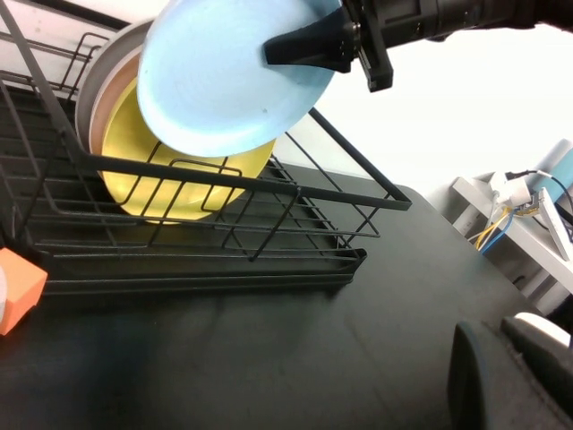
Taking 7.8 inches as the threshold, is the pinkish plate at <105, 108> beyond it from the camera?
yes
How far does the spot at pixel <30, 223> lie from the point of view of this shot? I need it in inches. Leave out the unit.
18.1
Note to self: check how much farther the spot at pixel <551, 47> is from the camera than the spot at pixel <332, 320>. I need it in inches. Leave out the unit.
22.1
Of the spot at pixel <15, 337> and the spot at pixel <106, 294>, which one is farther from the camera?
spot at pixel <106, 294>
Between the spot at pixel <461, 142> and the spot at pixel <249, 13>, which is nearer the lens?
spot at pixel <249, 13>
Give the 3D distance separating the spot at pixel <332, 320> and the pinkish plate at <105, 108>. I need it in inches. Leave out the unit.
12.5
